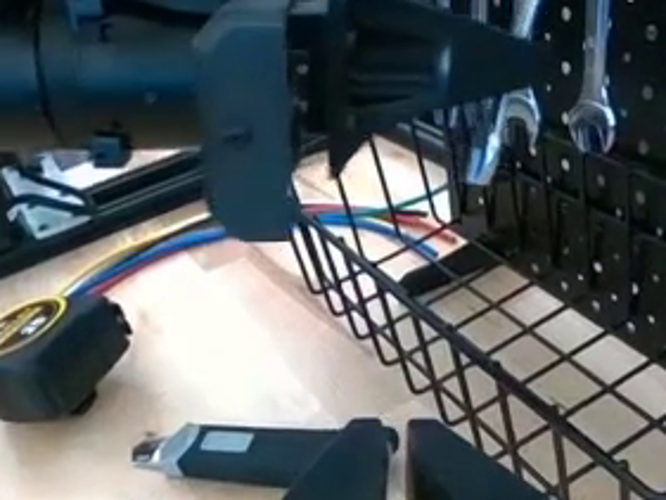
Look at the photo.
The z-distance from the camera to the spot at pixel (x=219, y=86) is 0.19 metres.
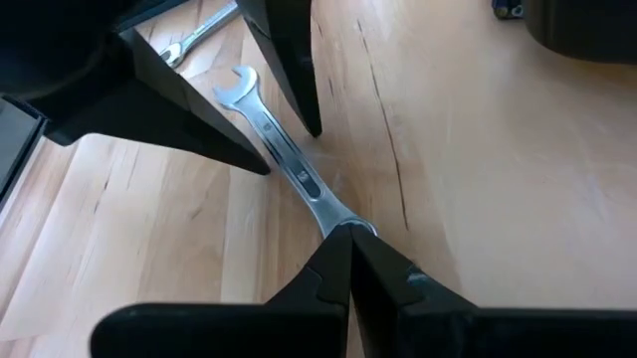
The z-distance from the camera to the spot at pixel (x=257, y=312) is 0.03 metres.
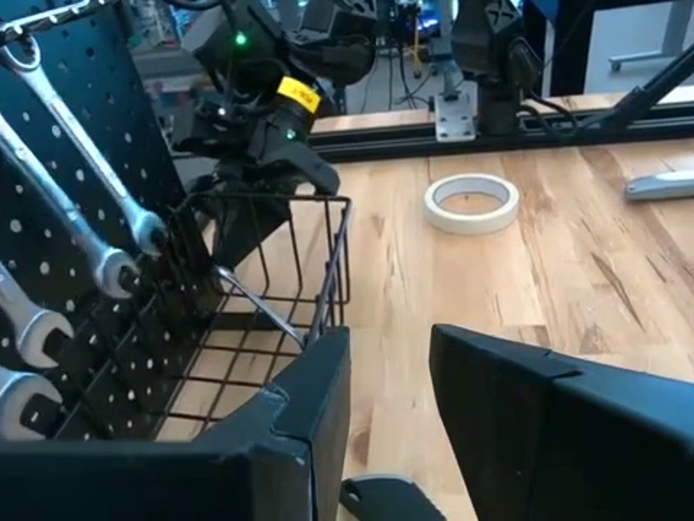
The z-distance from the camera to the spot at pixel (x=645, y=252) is 0.42 metres.
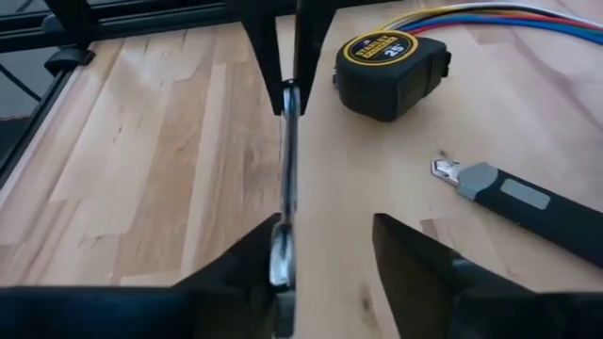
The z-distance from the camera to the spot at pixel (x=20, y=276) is 0.23 metres.
